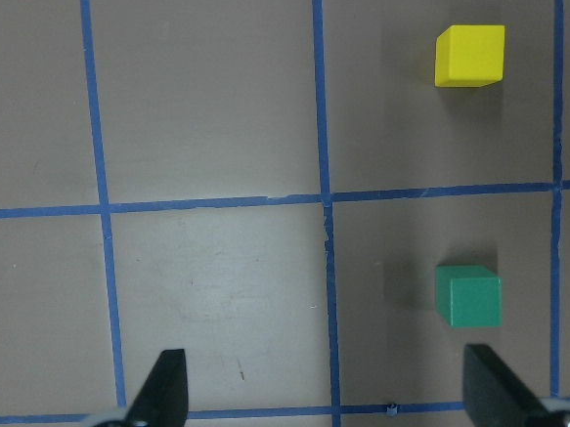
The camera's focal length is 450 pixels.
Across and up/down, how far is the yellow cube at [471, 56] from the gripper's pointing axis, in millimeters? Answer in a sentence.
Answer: The alignment correction needed for the yellow cube at [471, 56] in the tool frame is 156 millimeters right and 155 millimeters up.
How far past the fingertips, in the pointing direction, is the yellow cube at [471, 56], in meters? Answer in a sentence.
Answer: Along the tool axis, the yellow cube at [471, 56] sits beyond the tool tip by 0.278 meters.
